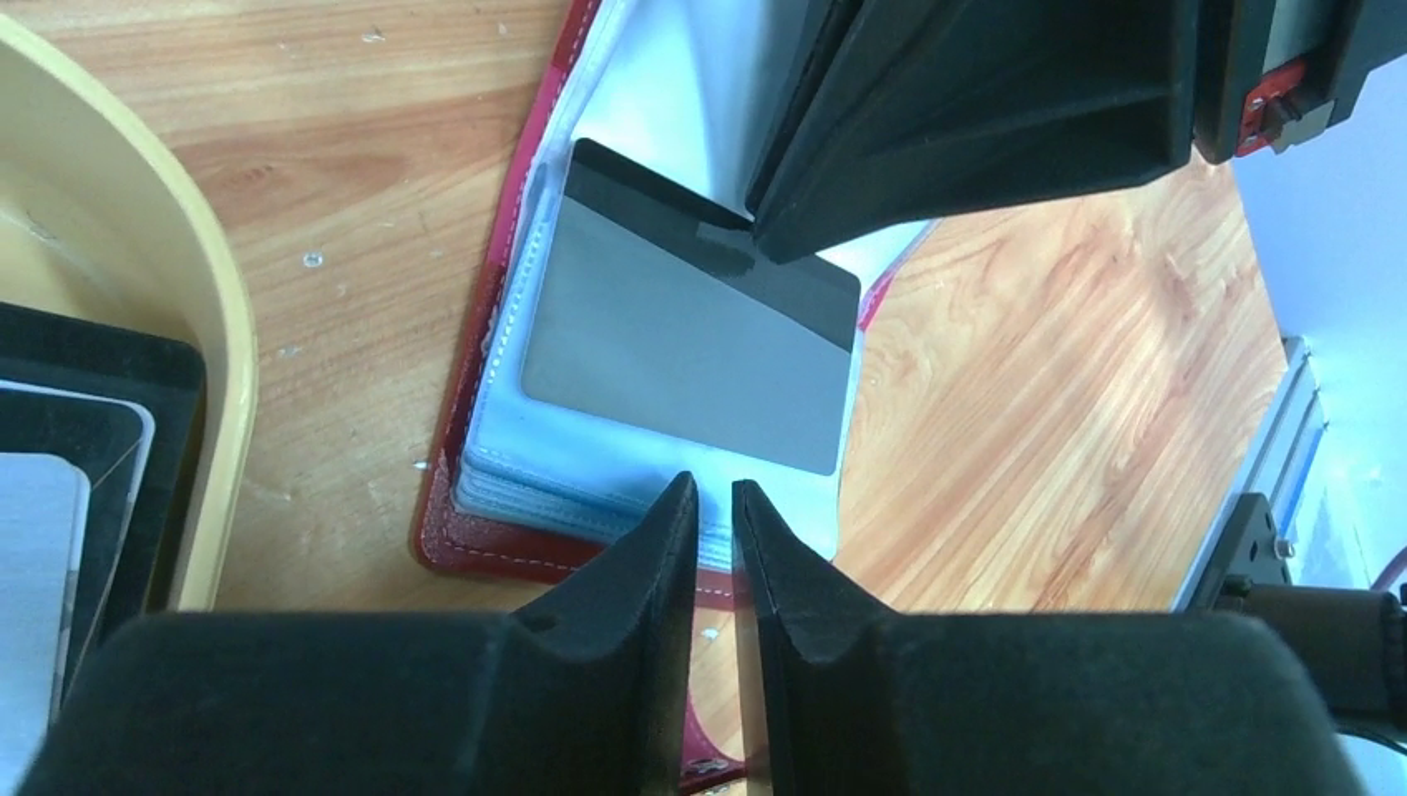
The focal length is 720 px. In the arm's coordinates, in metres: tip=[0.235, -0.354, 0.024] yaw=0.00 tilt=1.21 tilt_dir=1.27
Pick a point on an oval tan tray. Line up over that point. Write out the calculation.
Oval tan tray: pixel (115, 249)
Spot straight below the gripper: (669, 499)
Offset right in the picture ≈ -0.102 m
Offset up in the picture ≈ 0.026 m
Picture right, in the arm's axes = (cos(yaw), sin(yaw)) = (cos(0.00), sin(0.00)) = (1.000, 0.000)
Picture up, in the arm's axes = (-sin(yaw), cos(yaw)) = (0.000, 1.000)
Move = offset right × picture right + offset up × picture up = -0.102 × (1.000, 0.000) + 0.026 × (0.000, 1.000) = (-0.102, 0.026) m
Goal = tip + move = (0.235, -0.354) + (-0.102, 0.026) = (0.133, -0.328) m
Distance to move = √((-0.102)² + 0.026²) = 0.105 m
Already lined up (within 0.02 m)? 0.105 ≥ 0.02, so no
